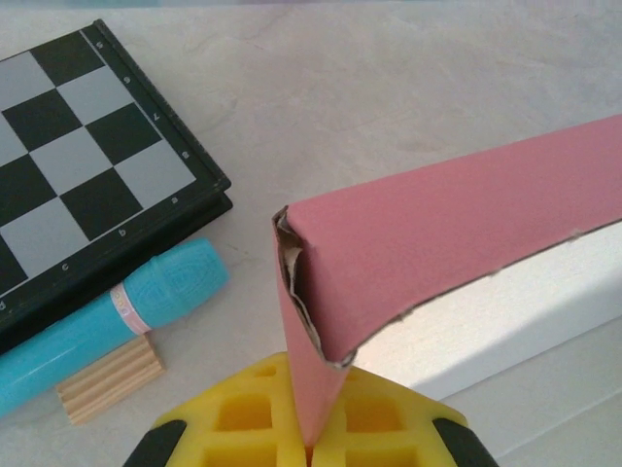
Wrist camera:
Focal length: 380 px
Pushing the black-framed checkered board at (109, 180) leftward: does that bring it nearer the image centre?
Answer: no
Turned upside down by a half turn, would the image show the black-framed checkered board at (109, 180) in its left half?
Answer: no
